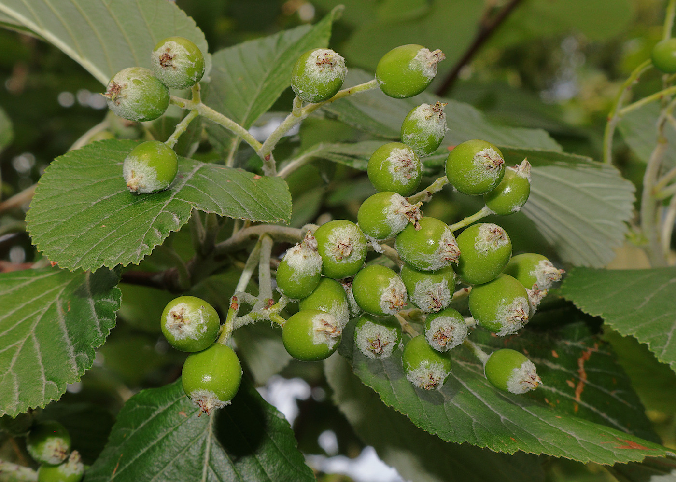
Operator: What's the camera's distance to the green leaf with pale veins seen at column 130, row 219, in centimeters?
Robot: 14.1
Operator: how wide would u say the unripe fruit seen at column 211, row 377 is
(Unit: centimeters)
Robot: 1.0
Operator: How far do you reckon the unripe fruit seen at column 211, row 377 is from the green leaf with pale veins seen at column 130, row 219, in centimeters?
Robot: 3.6
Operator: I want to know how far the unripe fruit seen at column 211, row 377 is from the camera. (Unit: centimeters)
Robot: 12.6
